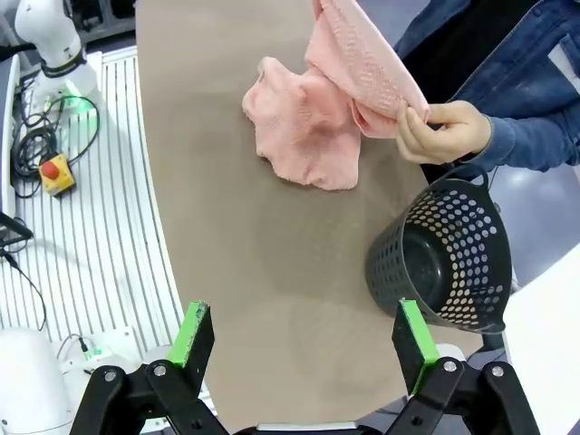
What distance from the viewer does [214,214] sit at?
2.019ft

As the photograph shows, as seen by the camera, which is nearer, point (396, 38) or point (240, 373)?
point (240, 373)

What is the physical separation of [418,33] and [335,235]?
0.49 m

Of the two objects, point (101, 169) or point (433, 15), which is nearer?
point (433, 15)

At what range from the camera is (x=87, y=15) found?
4.353ft

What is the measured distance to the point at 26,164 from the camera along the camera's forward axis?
26.66 inches

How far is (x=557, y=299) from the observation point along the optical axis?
0.75 m

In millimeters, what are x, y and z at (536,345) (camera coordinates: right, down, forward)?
(697, 345, 695)

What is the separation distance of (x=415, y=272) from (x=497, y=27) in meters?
0.53

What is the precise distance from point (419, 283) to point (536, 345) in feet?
1.55

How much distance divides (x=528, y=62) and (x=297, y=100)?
0.44 meters

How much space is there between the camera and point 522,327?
0.70 m

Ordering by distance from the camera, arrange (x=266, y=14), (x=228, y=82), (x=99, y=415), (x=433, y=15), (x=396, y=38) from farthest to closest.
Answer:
(x=396, y=38) > (x=266, y=14) > (x=228, y=82) > (x=433, y=15) > (x=99, y=415)

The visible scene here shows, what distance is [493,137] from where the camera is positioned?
1.219 ft

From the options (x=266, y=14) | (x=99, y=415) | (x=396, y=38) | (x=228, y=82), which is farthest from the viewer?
(x=396, y=38)

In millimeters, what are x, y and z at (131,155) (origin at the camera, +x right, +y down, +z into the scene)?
(-407, -175, 763)

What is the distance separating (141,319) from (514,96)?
877 mm

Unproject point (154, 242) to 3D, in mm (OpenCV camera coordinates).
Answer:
(-315, 43, 716)

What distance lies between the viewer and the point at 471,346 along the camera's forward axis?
0.65 metres

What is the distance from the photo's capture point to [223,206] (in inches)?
24.55

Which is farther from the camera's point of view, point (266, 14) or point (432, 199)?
point (266, 14)

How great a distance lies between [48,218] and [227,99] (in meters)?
0.55

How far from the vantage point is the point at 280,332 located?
578 millimetres
